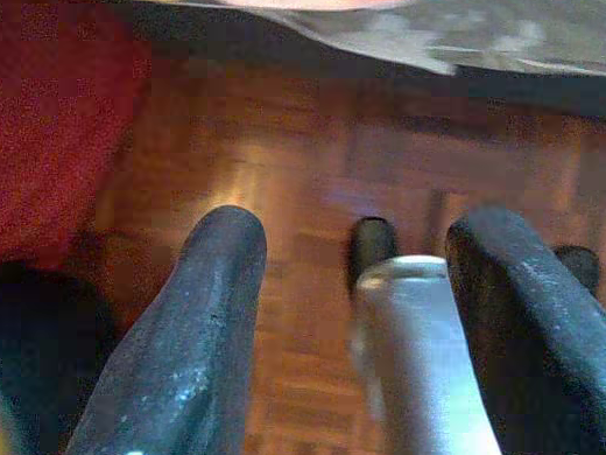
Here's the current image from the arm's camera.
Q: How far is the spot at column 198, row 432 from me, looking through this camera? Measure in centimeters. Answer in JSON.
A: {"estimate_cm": 5.7}
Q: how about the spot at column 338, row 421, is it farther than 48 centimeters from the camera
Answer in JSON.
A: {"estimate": true}
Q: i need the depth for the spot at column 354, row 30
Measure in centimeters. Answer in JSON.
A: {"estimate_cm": 39.0}
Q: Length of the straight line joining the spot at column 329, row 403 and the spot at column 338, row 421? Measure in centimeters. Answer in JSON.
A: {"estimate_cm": 3.0}
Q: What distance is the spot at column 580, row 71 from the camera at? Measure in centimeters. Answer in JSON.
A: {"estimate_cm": 38.8}
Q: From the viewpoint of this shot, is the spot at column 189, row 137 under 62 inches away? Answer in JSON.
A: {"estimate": true}
